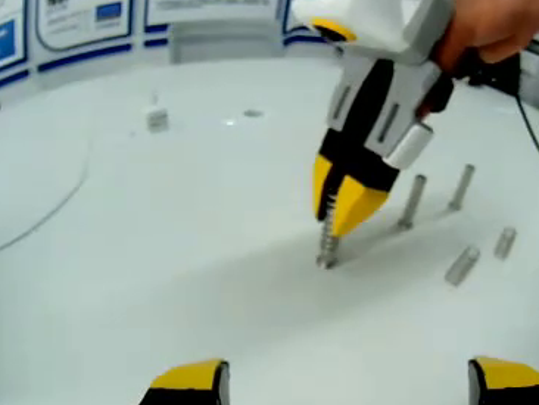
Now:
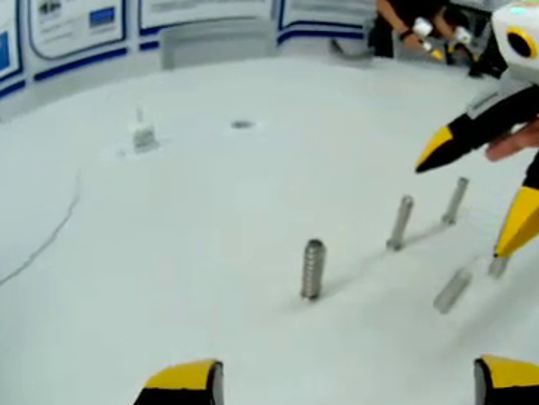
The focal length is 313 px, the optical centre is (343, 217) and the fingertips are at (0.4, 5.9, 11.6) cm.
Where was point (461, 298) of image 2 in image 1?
[470, 274]
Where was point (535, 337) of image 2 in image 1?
out of view
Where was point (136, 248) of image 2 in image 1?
[146, 218]
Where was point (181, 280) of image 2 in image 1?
[191, 252]
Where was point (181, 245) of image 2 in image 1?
[193, 218]
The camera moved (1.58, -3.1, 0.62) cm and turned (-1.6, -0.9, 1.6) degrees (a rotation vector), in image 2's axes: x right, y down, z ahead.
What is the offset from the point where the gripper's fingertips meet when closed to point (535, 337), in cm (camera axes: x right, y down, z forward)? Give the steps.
Same point in image 1: out of view, so can't triangulate
Depth by eye: about 23.2 cm
Right of the camera: about 17.5 cm
Down from the camera: about 11.0 cm
From the fingertips = (right, down, depth) - fingertips = (17.5, 11.0, 23.2) - (0.4, 5.9, 11.6) = (17.1, 5.1, 11.6) cm
Between the fingers? no
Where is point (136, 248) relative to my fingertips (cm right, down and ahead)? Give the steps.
Same point in image 1: (146, 218)
Lens distortion: too large to triangulate
Depth by eye: about 25.4 cm
Right of the camera: about -20.1 cm
Down from the camera: about 3.0 cm
From the fingertips = (right, down, depth) - fingertips = (-20.1, 3.0, 25.4) - (0.4, 5.9, 11.6) = (-20.5, -2.9, 13.8) cm
Between the fingers? no
